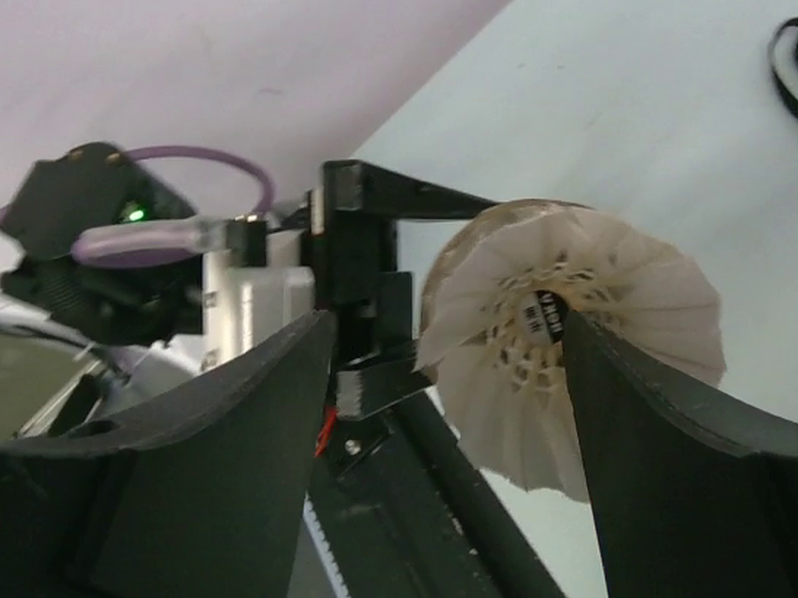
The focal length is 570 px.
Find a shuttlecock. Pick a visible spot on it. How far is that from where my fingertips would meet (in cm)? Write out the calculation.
Where the fingertips would meet: at (446, 321), depth ≈ 14.9 cm
Shuttlecock: at (620, 290), depth ≈ 15.2 cm
Ahead = object depth − fingertip depth = 15.2 − 14.9 = 0.3 cm
Right of the fingertips ≈ 4.6 cm
Down from the fingertips ≈ -0.8 cm
Distance = √(ahead² + right² + down²) = √(0.3² + 4.6² + (-0.8)²) = 4.7 cm
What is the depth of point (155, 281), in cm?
25.1
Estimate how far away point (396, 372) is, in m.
0.259
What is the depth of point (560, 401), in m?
0.163
